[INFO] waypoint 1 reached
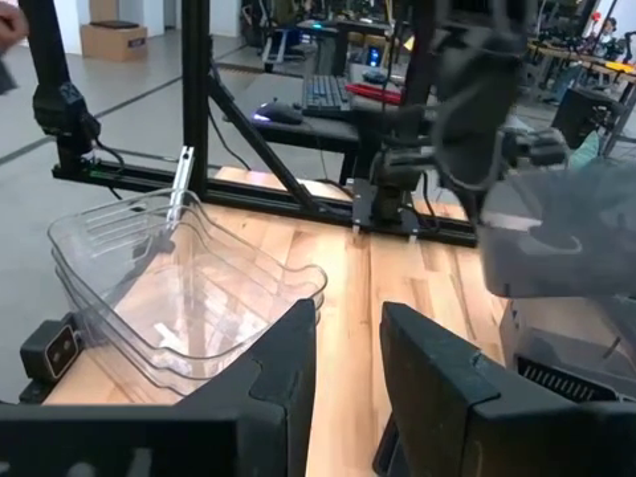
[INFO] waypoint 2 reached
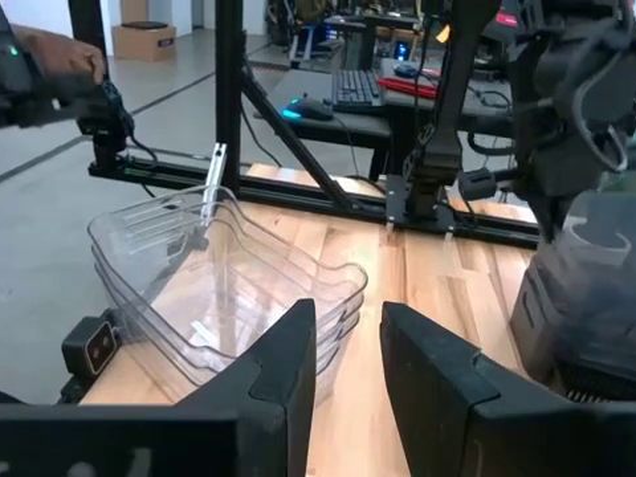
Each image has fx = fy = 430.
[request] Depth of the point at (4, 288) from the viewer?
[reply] 1.662 m.
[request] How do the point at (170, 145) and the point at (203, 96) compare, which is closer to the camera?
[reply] The point at (170, 145).
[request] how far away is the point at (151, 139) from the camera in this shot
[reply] 3.101 m.
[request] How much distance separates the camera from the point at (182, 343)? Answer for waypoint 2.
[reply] 0.385 m.
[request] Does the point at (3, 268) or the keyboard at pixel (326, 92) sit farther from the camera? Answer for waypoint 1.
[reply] The point at (3, 268).
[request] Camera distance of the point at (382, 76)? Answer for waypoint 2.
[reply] 1.208 m.
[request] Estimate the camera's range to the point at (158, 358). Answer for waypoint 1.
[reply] 0.382 m.
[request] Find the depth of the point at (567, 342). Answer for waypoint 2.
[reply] 0.461 m.
